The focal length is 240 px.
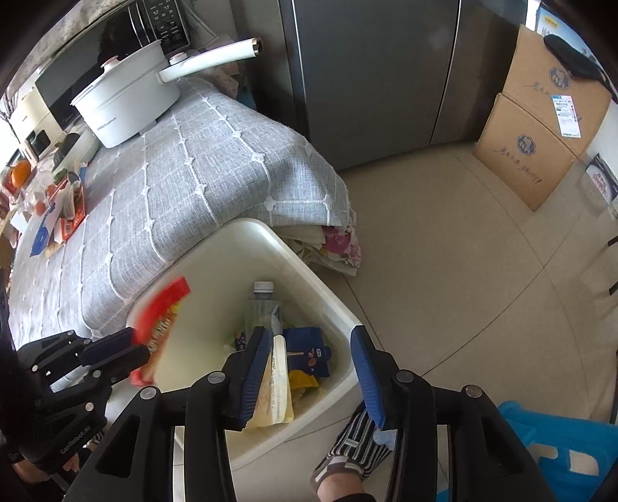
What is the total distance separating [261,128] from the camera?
0.257m

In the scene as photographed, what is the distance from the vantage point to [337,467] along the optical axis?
308 mm

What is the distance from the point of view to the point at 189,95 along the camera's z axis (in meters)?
0.373

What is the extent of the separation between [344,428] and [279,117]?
76.8 centimetres

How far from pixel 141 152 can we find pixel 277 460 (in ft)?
2.059

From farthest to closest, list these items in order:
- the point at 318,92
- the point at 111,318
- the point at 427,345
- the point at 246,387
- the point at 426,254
the point at 426,254 > the point at 427,345 > the point at 318,92 > the point at 111,318 > the point at 246,387

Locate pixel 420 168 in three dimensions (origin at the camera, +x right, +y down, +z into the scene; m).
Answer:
(0.339, -0.318, 0.627)

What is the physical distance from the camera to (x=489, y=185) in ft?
1.947

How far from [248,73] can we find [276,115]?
23.4 cm

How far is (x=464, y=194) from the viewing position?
58.0cm

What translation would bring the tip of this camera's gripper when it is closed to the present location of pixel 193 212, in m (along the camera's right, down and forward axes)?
(-0.118, -0.095, 0.083)

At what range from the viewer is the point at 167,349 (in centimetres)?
26.8

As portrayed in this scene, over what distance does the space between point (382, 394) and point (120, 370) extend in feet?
0.537

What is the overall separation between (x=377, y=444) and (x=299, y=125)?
2.150 feet

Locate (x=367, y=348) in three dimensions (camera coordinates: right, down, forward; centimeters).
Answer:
(2.4, 3.2, 9.4)

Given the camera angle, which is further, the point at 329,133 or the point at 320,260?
the point at 329,133

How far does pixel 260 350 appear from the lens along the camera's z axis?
9.8 cm

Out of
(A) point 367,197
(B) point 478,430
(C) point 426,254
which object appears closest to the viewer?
(B) point 478,430

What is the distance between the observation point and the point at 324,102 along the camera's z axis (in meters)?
0.384

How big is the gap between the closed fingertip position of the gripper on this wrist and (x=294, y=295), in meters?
0.229

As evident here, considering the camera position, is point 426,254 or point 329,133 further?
point 426,254

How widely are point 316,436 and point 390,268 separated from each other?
38.5cm

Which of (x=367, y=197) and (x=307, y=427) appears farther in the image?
(x=367, y=197)

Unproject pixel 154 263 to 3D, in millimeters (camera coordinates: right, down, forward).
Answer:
(-162, -8, 209)

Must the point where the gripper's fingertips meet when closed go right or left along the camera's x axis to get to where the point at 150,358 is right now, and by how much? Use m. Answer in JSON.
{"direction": "left", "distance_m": 0.129}

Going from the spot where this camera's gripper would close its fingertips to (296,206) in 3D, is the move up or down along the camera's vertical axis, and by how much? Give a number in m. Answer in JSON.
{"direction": "up", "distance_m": 0.112}

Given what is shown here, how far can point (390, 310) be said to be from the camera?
468mm
